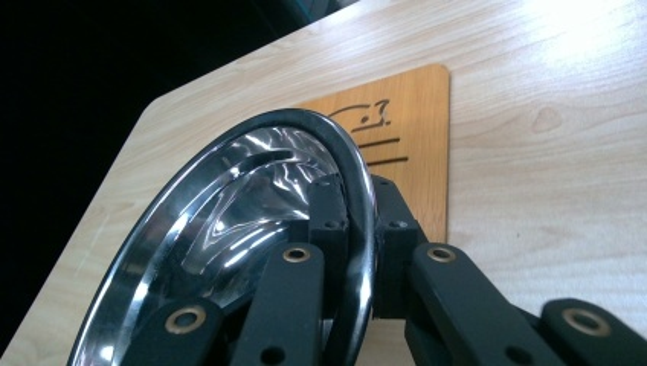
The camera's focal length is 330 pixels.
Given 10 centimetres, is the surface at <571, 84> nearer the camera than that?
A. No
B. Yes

A. No

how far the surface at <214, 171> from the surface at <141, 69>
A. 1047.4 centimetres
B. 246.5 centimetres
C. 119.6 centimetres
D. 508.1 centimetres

C. 119.6 centimetres

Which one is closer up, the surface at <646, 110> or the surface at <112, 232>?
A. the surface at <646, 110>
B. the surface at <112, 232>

A. the surface at <646, 110>

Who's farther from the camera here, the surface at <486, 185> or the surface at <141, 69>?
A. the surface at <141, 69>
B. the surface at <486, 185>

A. the surface at <141, 69>

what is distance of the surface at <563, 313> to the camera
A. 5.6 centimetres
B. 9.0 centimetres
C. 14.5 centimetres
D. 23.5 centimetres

A. 5.6 centimetres

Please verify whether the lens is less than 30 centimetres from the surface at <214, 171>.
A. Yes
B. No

A. Yes

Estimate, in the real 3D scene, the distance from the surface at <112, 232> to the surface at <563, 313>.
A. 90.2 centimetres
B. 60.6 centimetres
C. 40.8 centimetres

C. 40.8 centimetres

